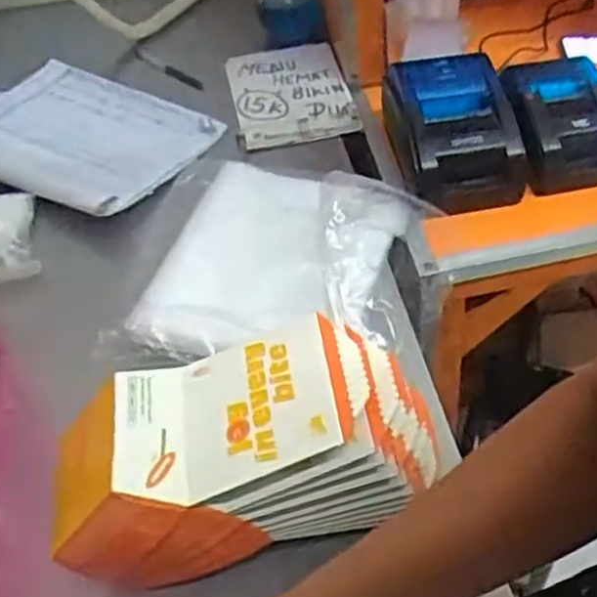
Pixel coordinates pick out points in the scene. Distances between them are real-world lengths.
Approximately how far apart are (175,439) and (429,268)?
34.1 centimetres

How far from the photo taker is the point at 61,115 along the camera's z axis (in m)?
0.958

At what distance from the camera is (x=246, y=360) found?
1.815 feet

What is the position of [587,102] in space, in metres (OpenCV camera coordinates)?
(0.330, -0.224, 0.822)

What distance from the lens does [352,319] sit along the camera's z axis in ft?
2.297

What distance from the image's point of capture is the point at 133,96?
0.979m

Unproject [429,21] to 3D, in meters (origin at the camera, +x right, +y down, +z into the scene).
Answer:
(0.187, -0.399, 1.055)

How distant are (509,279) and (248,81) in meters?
0.439

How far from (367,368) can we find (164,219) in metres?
0.384

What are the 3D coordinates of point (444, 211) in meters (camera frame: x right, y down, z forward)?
(0.158, -0.094, 0.809)

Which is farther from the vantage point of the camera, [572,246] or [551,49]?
[551,49]

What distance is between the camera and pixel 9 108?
3.195 feet

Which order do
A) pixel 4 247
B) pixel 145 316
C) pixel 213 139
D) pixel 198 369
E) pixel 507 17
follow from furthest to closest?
pixel 507 17, pixel 213 139, pixel 4 247, pixel 145 316, pixel 198 369

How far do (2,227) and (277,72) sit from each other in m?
0.407

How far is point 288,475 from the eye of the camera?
0.507 metres

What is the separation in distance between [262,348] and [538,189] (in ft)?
1.368

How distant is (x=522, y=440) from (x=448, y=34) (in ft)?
2.729

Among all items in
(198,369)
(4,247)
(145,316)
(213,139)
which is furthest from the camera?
(213,139)

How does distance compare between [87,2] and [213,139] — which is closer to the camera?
[213,139]

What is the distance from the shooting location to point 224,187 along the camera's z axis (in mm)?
822

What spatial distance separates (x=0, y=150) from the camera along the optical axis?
35.20 inches

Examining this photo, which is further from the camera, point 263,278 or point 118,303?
point 118,303

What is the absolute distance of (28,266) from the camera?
0.790 meters
